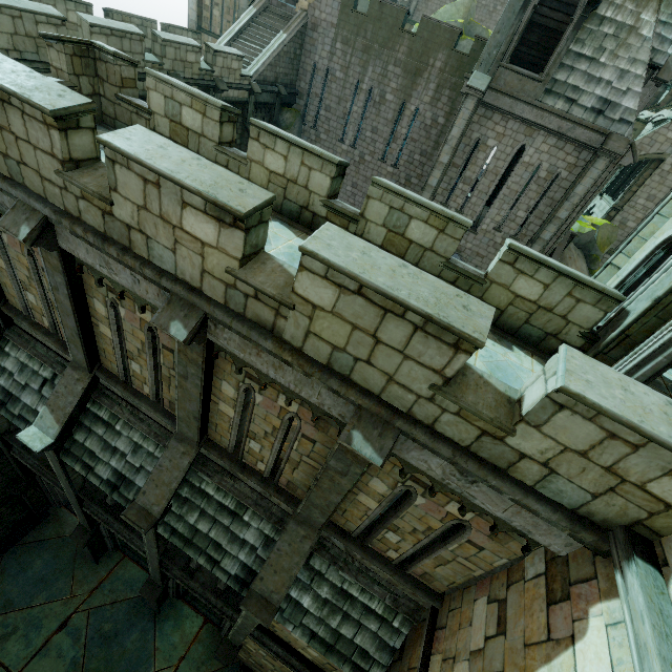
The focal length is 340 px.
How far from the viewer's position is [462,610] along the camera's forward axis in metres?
6.23

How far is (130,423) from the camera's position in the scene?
835cm

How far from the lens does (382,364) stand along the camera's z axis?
409 cm

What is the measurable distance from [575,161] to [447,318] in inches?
719

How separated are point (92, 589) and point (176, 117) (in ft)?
55.0

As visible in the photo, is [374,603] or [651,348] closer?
[651,348]

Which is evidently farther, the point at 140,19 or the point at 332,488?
the point at 140,19

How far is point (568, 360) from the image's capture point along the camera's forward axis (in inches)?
136

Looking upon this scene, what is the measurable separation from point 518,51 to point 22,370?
3123 centimetres

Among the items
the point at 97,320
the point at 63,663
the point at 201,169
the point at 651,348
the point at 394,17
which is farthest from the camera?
the point at 394,17

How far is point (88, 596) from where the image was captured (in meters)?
12.8

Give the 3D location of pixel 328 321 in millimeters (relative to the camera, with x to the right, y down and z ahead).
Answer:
(-97, -174, 4121)

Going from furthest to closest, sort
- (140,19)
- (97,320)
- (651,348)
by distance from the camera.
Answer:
(140,19) → (97,320) → (651,348)

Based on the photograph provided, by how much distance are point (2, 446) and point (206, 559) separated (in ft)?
27.8

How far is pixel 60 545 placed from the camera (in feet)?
44.8

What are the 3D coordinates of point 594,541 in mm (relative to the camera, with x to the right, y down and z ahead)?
(2982, 2365, 3871)

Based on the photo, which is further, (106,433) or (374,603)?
(106,433)

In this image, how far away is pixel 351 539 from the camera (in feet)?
22.9

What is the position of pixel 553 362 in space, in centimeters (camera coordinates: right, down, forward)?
(236, 29, 363)

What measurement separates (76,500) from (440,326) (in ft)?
40.3

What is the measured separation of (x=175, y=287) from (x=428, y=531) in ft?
18.8

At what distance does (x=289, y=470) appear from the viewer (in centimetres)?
682

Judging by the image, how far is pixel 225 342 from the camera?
5184mm
